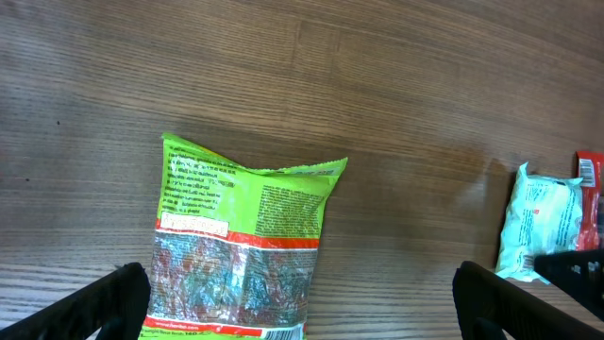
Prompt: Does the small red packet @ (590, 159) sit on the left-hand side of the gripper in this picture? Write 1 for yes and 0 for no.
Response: 0

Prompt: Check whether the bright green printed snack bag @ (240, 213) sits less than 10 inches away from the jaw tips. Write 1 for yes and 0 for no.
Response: 1

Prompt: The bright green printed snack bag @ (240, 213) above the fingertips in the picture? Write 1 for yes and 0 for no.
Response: 1

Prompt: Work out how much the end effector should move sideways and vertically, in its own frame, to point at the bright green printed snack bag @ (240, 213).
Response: left: 1.8 inches, down: 2.3 inches

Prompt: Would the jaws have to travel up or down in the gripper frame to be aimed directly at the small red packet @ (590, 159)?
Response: down

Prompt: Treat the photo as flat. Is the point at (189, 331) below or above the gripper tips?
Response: below

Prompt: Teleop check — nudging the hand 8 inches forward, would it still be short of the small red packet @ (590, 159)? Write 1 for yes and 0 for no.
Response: 1

